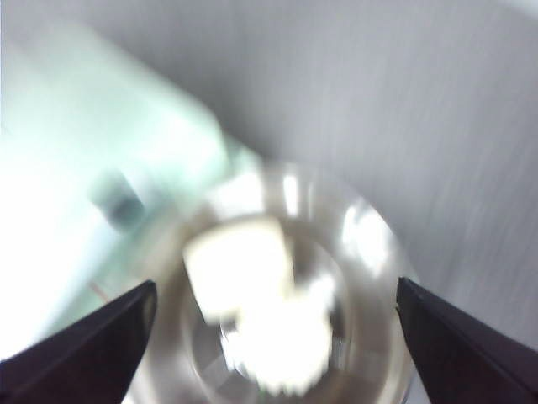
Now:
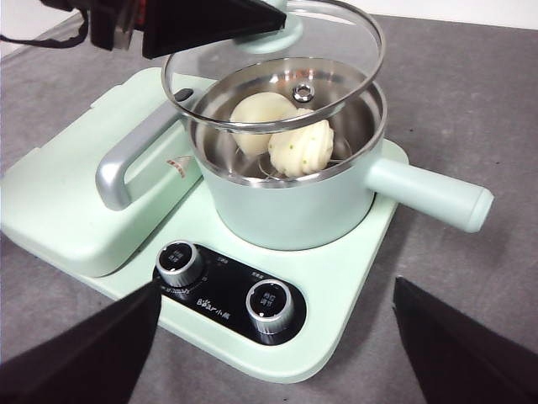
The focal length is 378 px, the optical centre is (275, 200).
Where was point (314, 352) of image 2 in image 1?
out of view
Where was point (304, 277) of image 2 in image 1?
out of view
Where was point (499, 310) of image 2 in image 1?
out of view
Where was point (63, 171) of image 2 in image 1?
out of view
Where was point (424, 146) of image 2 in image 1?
[447, 233]
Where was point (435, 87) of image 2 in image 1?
[485, 129]
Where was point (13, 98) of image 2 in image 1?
out of view
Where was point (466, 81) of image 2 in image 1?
[525, 127]
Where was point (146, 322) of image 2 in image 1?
on the gripper
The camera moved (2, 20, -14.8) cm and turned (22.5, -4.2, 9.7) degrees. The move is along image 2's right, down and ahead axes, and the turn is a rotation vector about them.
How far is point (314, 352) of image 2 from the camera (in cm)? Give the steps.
Match in image 1: out of view, so can't triangulate
Estimated depth ≈ 26.2 cm
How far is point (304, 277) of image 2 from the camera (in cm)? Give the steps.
Match in image 1: out of view, so can't triangulate
Estimated depth ≈ 30.1 cm
